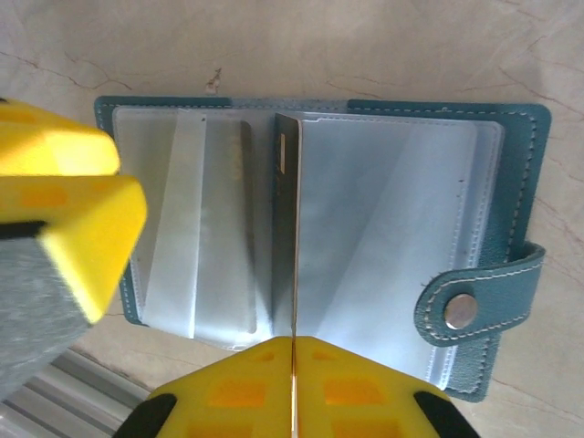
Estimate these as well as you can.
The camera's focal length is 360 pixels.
### If I'm looking through this camera, how far away is the point at (54, 230)?
~7.7 cm

### Give the depth of the teal card holder at pixel (511, 165) relative to the camera.
~10.9 cm

### Tell me whether the point at (257, 258) is closer to the camera than the point at (329, 145).
No

### Work out how far the point at (345, 224) is from the camera's viewpoint.
~12.2 cm

### i need the depth for the point at (65, 208)
~8.3 cm

